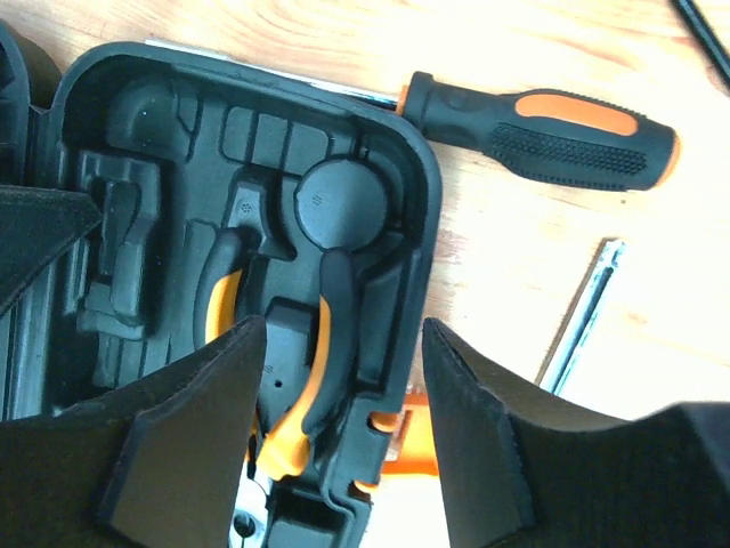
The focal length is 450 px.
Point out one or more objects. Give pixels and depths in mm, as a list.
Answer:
- bench (513,263): 185 mm
- orange-and-black screwdriver (549,130): 147 mm
- tool case (424,228): 154 mm
- pliers (309,388): 165 mm

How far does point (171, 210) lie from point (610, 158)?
6.48 inches

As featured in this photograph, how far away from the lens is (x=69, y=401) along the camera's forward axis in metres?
0.188

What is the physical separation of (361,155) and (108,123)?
0.330 feet

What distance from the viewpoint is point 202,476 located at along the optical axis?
0.305ft

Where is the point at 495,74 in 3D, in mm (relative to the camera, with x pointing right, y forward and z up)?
(52, 172, 77)

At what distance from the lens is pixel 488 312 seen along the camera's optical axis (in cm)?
19.0

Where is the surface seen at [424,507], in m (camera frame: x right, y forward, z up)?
(0.030, 0.209, -0.112)

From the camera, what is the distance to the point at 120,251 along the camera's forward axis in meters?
0.171

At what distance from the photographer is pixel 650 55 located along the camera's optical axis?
0.547 ft

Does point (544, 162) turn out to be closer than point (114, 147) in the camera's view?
Yes

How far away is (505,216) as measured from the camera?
0.182 meters

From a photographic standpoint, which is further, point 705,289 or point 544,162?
point 705,289

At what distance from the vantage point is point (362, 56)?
0.175 m

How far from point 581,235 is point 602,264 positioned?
0.048 ft

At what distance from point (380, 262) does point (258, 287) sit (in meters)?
0.051

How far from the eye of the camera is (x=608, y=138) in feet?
0.473

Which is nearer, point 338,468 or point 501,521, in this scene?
point 501,521
